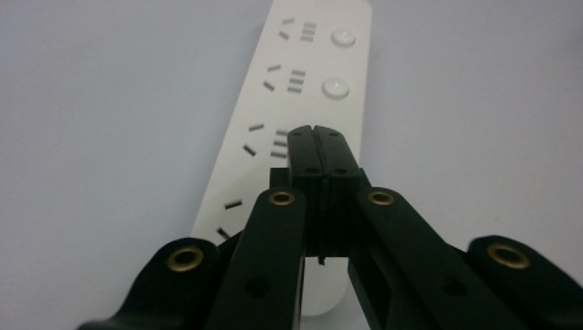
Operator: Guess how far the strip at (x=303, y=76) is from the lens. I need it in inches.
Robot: 6.9 inches
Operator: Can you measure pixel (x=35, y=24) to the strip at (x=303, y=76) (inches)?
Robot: 8.9 inches
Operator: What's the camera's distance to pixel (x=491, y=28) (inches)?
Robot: 10.1 inches
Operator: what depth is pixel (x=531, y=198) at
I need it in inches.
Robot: 7.0 inches
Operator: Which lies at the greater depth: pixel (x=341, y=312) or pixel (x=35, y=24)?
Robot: pixel (x=35, y=24)
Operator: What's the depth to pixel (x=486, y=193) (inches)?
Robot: 7.0 inches
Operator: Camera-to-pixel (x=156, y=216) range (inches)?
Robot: 6.3 inches
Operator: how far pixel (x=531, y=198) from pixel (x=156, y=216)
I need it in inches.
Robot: 8.6 inches
